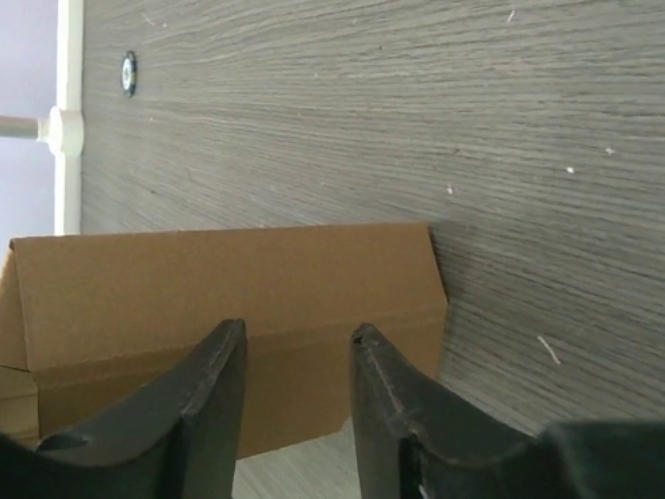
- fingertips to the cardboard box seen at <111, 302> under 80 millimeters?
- Yes.
